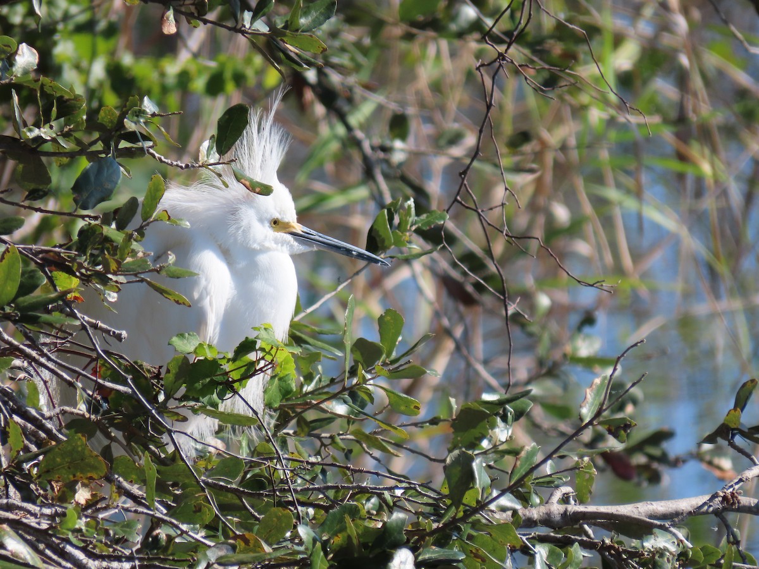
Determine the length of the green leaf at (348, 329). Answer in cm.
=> Roughly 5.0 cm.
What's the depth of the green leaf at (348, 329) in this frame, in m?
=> Roughly 0.767 m.
